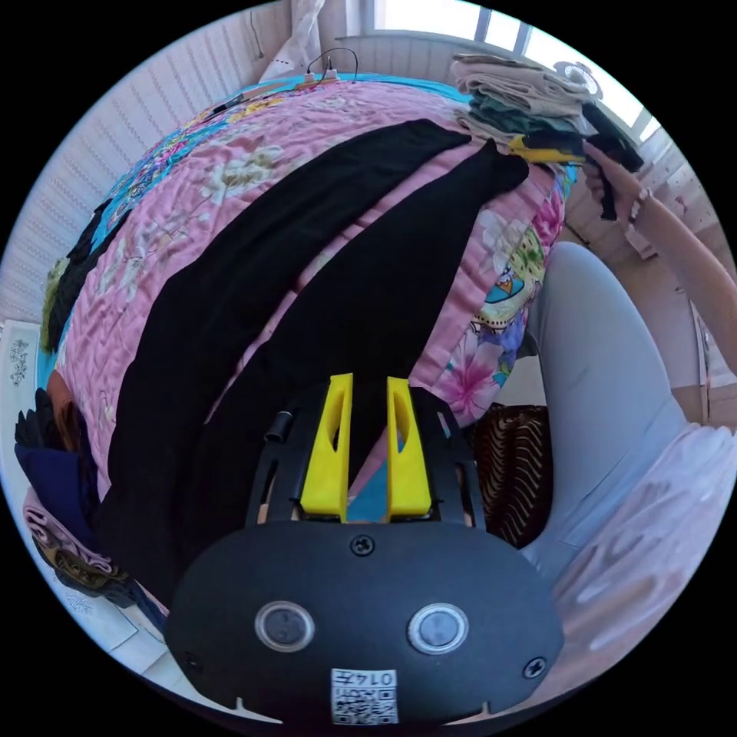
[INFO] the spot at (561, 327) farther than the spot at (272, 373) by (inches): 1.9
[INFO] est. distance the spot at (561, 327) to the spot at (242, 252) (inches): 16.7
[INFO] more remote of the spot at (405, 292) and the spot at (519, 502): spot at (519, 502)
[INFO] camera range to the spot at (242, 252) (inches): 7.7
